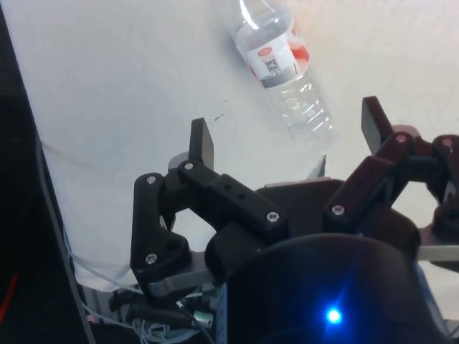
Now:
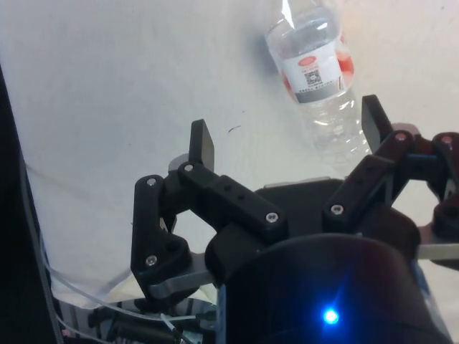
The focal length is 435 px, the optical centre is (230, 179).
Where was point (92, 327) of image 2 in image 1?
[113, 311]
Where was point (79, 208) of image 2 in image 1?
[94, 197]
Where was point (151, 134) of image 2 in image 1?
[149, 126]
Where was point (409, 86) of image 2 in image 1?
[366, 70]
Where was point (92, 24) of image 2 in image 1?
[91, 34]
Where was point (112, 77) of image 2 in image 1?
[112, 78]
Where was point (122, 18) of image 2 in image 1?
[116, 27]
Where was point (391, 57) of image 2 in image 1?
[346, 46]
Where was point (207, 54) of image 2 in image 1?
[189, 52]
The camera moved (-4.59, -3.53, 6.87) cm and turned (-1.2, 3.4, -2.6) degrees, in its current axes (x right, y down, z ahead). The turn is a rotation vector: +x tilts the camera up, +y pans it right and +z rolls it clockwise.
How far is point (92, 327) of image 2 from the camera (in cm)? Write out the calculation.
Same point in image 1: (113, 311)
Lens distortion: small
Without the rotation = (113, 311) rotated by (1.2, -3.4, 2.6) degrees = (80, 297)
Shift in y = 297 - 327 = -30 px
Pixels from centre = 297 - 179 = 118 px
Depth = (focal length · move down - pixels from centre · move ahead) / shift = (435 · (-3.53) - 118 · 6.87) / (-30) = (-1535.55 - 810.66) / (-30) = -2346.21 / (-30) = 78.2 cm
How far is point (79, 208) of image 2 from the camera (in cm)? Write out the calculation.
Same point in image 1: (94, 197)
Lens distortion: small
Without the rotation = (94, 197) rotated by (1.2, -3.4, 2.6) degrees = (65, 181)
Shift in y = 181 - 208 = -27 px
Pixels from centre = 181 - 179 = 2 px
Depth = (focal length · move down - pixels from centre · move ahead) / shift = (435 · (-3.53) - 2 · 6.87) / (-27) = (-1535.55 - 13.74) / (-27) = -1549.29 / (-27) = 57.4 cm
